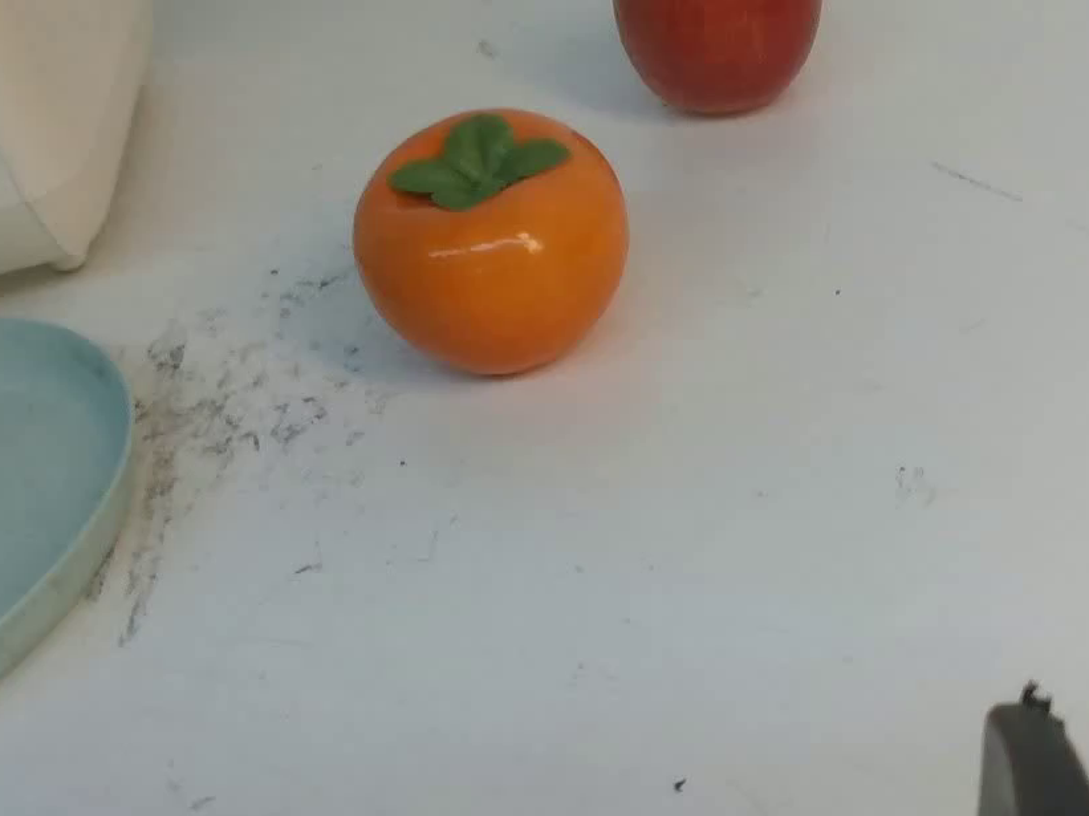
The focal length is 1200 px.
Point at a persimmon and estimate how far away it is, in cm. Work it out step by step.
Position in the image: (494, 203)
Opposite edges: (399, 333), (589, 142)
Span in pixels = √((589 − 399)² + (333 − 142)²) = 269 px
True span ≈ 8.3 cm
Depth = focal length × true span / span in pixels = 1200 × 8.3 / 269 = 37.0 cm
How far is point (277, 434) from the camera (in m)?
0.38
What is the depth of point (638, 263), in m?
0.43
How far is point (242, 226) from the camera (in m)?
0.48
